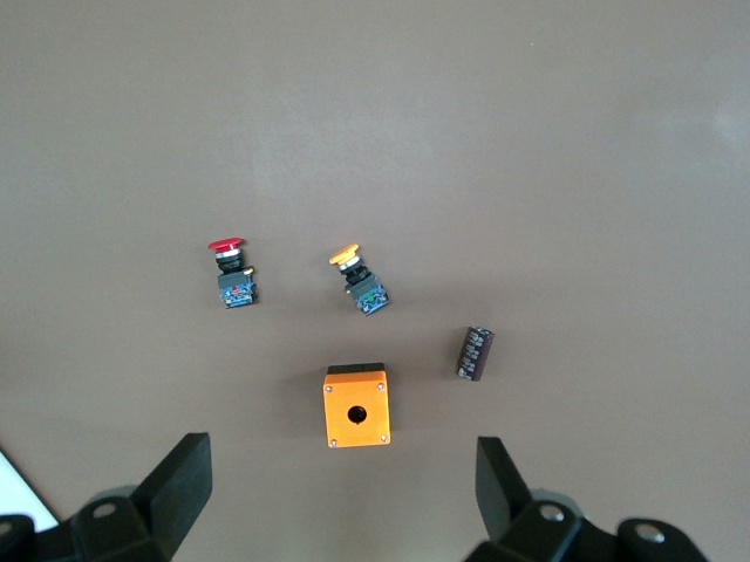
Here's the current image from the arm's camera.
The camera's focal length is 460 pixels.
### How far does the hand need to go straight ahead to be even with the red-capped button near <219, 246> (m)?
0.362

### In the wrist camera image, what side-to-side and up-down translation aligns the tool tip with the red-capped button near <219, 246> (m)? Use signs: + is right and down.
-0.165, -0.060

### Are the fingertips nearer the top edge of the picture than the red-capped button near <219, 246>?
no

